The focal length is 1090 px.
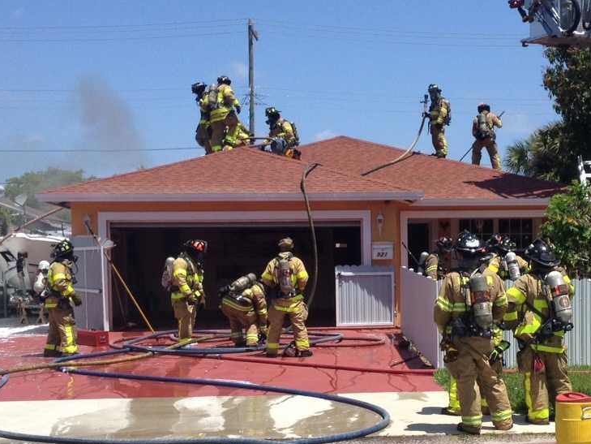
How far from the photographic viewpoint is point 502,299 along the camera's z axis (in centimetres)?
1018

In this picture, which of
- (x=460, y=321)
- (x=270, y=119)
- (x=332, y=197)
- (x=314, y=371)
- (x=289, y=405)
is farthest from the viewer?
(x=270, y=119)

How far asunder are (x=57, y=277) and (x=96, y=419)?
13.9 feet

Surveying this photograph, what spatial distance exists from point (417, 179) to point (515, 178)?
2.37m

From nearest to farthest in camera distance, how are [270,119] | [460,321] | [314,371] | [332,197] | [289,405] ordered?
[460,321] < [289,405] < [314,371] < [332,197] < [270,119]

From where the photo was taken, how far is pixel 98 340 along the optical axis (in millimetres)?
17485

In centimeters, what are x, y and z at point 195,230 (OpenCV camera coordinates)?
(-221, 20, 2474)

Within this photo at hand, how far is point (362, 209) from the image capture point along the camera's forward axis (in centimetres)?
1952

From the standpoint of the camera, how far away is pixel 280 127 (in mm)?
24543

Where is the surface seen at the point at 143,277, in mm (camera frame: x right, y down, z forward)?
(-3229, 1196, 23753)

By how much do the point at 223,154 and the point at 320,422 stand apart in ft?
35.8

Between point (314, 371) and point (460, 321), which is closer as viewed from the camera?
point (460, 321)

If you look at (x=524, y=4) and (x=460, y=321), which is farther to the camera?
(x=524, y=4)

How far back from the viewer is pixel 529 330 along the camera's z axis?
34.3ft

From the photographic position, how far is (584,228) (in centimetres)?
1612

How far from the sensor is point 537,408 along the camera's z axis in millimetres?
10855

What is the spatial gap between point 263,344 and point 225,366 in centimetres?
172

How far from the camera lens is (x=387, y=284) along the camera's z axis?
62.5 ft

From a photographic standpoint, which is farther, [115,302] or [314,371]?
[115,302]

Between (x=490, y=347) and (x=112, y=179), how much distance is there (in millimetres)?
10965

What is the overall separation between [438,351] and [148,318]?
345 inches

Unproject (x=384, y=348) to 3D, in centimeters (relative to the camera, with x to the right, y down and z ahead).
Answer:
(137, 195, 1676)

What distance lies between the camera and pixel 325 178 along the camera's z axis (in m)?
19.9
